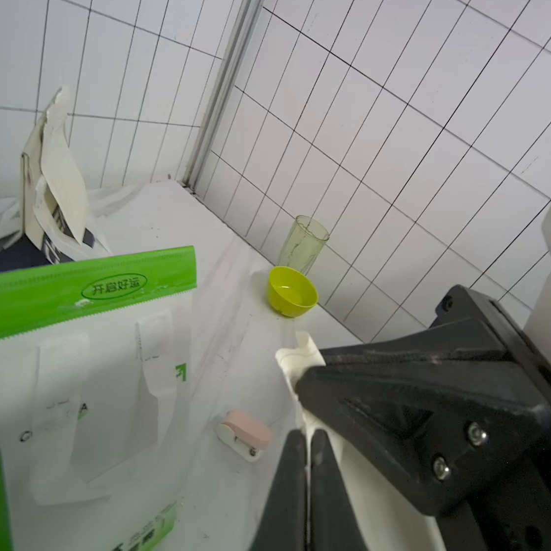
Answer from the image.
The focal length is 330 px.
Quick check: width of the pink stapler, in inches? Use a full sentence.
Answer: A gripper closing on the pink stapler needs an opening of about 2.4 inches.
